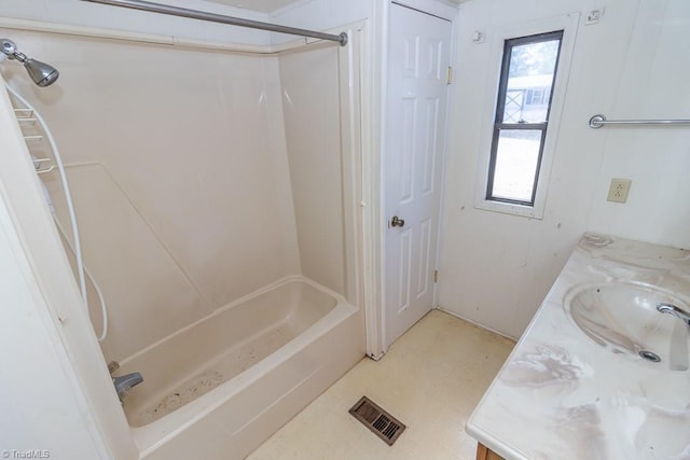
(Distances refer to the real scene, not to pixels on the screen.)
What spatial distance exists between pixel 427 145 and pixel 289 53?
96cm

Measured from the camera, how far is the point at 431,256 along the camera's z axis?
2178 mm

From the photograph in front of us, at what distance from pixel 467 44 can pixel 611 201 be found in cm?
113

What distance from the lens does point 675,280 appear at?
1.13 m

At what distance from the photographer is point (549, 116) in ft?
5.10

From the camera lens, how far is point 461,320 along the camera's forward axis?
2.28 metres

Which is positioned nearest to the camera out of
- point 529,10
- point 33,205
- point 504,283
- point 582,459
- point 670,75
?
point 582,459

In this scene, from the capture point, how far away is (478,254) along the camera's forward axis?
2.04 metres

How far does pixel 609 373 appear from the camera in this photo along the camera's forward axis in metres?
0.75

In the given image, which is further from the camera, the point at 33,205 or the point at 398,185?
the point at 398,185

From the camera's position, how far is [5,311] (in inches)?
26.6

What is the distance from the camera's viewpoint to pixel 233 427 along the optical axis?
1324 millimetres

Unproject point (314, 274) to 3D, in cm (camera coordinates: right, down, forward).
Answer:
(-22, 32, 219)

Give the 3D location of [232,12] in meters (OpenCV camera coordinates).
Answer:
(-0.62, -1.20, 1.67)

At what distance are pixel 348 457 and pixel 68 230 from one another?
1633 mm

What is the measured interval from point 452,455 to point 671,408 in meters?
1.00

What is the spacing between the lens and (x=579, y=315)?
104cm

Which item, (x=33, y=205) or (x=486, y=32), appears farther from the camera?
(x=486, y=32)

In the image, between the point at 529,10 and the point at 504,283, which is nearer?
the point at 529,10

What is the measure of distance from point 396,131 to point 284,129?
2.59 feet

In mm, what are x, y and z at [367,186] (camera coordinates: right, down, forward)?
(115, -225, 1584)

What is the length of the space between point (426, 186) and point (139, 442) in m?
1.83

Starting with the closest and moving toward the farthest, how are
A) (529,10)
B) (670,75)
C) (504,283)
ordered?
1. (670,75)
2. (529,10)
3. (504,283)
